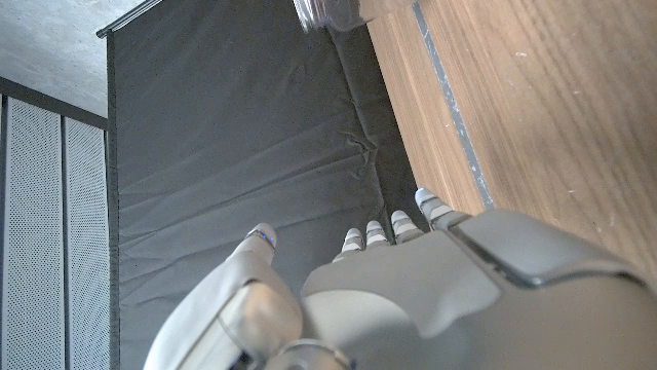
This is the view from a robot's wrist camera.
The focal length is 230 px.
**Question:** Depth to point x=275, y=62, please. (Unit: metres) Roughly is fine. Reply in plain English.
**Answer:** I'd estimate 0.58 meters.

**Question:** What is the true 3D distance from point x=581, y=227 to point x=236, y=221 in metres? Roughly is fine. Reply in plain English.
**Answer:** Estimated: 0.54 meters.

**Question:** How far do you reckon point x=430, y=110 is from point x=187, y=214 in metres? Roughly is fine. Reply in plain English.
**Answer:** About 0.58 meters, straight-line.

**Question:** How big is the depth gap between point x=85, y=25 and point x=187, y=214 in metres? Roughly is fine. Reply in plain English.
**Answer:** Depth difference is 0.21 meters.

**Question:** Which is closer to the camera if you compare point x=581, y=227 and point x=430, y=110? Reply in plain English.
**Answer:** Point x=581, y=227, I think.

**Question:** Let me know the depth of point x=156, y=247. (Unit: metres) Roughly is fine. Reply in plain English.
**Answer:** Close to 0.58 meters.

**Question:** Could you estimate how far point x=236, y=221 is from the camera in metres? Roughly is fine. Reply in plain English.
**Answer:** Depth: 0.53 meters.

